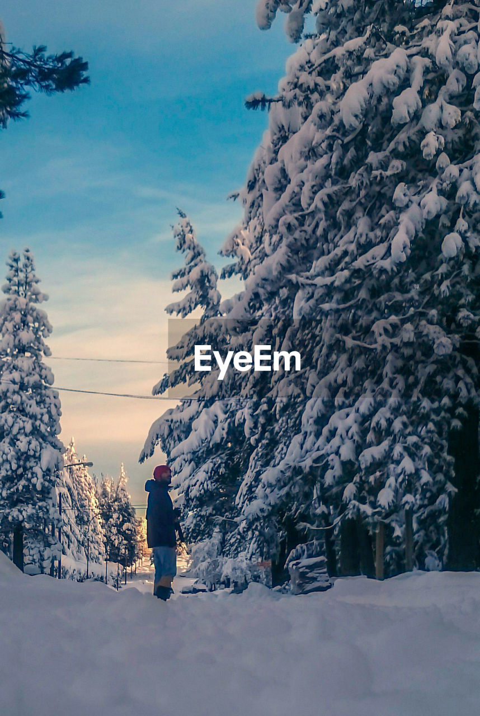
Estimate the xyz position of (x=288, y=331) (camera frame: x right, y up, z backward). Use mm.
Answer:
(900, 489, -14367)

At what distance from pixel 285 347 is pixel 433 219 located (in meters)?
3.74

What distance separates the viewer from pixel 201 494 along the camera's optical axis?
82.8ft

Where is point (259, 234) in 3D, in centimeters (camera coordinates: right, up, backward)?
(52, 327, -2061)

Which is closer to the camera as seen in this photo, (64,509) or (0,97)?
(0,97)

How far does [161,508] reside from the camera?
997 cm

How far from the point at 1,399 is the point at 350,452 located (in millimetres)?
25126

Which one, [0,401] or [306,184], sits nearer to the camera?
[306,184]

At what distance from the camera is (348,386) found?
13.9 meters

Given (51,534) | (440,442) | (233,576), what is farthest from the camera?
(51,534)

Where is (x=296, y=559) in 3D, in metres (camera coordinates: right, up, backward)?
(1.79, -6.42, -24.94)

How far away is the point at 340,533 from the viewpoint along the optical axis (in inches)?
709

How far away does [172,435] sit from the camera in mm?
25609

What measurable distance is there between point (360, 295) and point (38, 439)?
25896 mm

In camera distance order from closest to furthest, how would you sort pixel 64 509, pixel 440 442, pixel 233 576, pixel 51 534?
pixel 440 442 → pixel 233 576 → pixel 51 534 → pixel 64 509

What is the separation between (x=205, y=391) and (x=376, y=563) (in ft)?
18.7

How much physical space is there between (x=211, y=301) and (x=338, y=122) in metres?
16.0

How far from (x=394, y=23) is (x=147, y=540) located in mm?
9520

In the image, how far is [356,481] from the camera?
14.2m

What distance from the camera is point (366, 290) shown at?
12953 mm

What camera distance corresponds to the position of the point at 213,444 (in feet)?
70.5

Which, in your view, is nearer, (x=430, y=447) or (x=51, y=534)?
(x=430, y=447)

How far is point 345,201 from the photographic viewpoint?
13.5 m
